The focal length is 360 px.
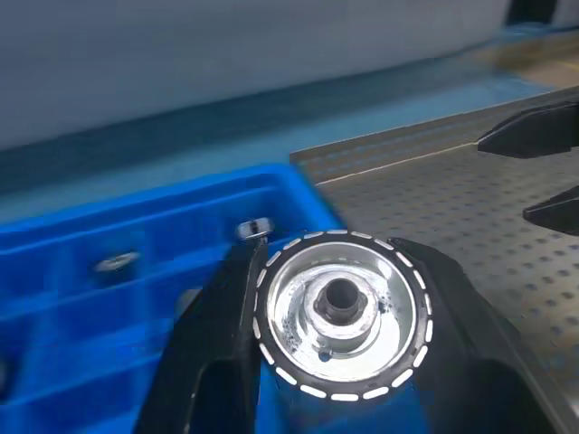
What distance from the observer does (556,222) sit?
152 mm

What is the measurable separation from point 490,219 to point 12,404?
12.93 inches

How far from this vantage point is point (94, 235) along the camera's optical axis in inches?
9.79

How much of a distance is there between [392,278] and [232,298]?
0.116ft

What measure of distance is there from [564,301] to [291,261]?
223 millimetres

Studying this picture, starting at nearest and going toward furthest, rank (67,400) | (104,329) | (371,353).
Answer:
1. (371,353)
2. (67,400)
3. (104,329)

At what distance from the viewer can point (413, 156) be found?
374 mm

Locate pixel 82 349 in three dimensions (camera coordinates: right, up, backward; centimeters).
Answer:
(-12.6, -7.8, -21.0)

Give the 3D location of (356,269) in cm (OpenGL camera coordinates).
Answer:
(1.5, -1.2, -8.3)

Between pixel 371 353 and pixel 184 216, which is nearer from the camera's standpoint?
pixel 371 353

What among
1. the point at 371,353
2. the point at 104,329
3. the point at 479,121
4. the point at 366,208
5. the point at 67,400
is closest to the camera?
the point at 371,353

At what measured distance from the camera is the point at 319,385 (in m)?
0.07

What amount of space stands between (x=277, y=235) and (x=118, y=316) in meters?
0.12

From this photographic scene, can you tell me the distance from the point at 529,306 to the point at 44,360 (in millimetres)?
286

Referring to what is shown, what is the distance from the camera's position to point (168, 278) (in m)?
0.22

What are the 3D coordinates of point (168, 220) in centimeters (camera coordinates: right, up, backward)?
(-9.0, -0.1, -25.9)

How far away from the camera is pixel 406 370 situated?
6.8 cm

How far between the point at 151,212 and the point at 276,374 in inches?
8.52

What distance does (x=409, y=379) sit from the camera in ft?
0.22

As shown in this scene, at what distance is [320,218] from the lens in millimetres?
223

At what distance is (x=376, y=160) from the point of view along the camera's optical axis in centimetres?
36.2

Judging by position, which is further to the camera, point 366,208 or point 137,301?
point 366,208

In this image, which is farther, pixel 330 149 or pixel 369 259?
pixel 330 149
